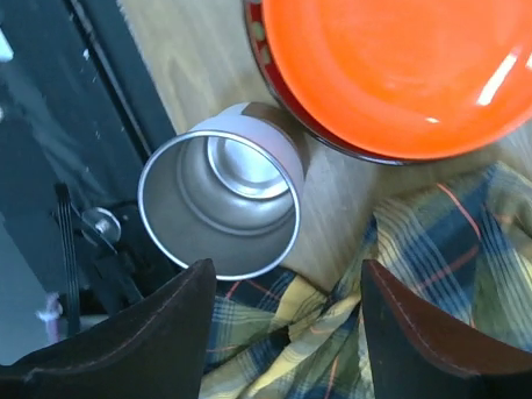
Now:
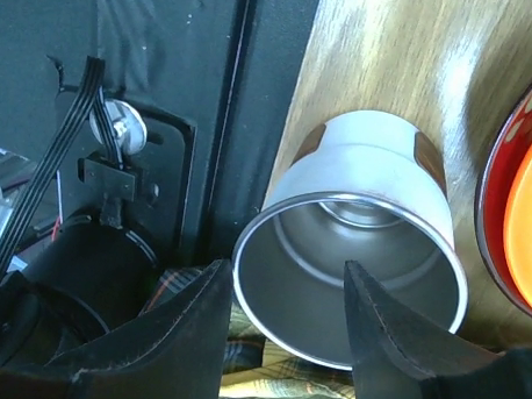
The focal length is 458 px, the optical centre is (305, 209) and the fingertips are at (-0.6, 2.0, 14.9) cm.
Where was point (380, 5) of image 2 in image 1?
[180, 49]
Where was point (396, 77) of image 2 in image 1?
[221, 82]
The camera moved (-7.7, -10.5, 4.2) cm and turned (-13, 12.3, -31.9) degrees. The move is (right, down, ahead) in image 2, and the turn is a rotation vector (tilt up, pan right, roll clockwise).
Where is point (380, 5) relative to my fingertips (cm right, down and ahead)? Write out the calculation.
Match in image 1: (180, 49)
Lens distortion: small
Without the rotation = (180, 49) rotated by (13, -12.3, 31.9) degrees = (208, -175)
Disparity in y = -175 - 5 = -180 px
Pixels from centre = -175 - 209 = -384 px
Depth = (focal length * move down - pixels from centre * move ahead) / disparity = (458 * (-10.5) - (-384) * 4.2) / (-180) = (-4809 - (-1612.8)) / (-180) = -3196.2 / (-180) = 17.8 cm
Right of the camera = (x - centre x) * depth / focal length = (380 - 305) * 17.8 / 458 = 2.9 cm
Down from the camera = (y - centre y) * depth / focal length = (5 - 209) * 17.8 / 458 = -7.9 cm
From the fingertips = (right, down, depth) - fingertips = (2.9, -7.9, 17.8) - (-0.6, 2.0, 14.9) = (3.5, -9.9, 2.9) cm
Would closing now pinch that exact spot? no
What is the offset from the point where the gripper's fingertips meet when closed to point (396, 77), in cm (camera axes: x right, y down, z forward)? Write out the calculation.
Match in image 1: (221, 82)
Lens distortion: small
Without the rotation = (221, 82) rotated by (13, -12.3, 31.9) degrees = (230, -104)
Disparity in y = -104 - 77 = -181 px
Pixels from centre = -104 - 209 = -313 px
Depth = (focal length * move down - pixels from centre * move ahead) / disparity = (458 * (-10.5) - (-313) * 4.2) / (-181) = (-4809 - (-1314.6)) / (-181) = -3494.4 / (-181) = 19.3 cm
Right of the camera = (x - centre x) * depth / focal length = (396 - 305) * 19.3 / 458 = 3.8 cm
Down from the camera = (y - centre y) * depth / focal length = (77 - 209) * 19.3 / 458 = -5.6 cm
From the fingertips = (right, down, depth) - fingertips = (3.8, -5.6, 19.3) - (-0.6, 2.0, 14.9) = (4.4, -7.6, 4.4) cm
Would closing now pinch that exact spot? no
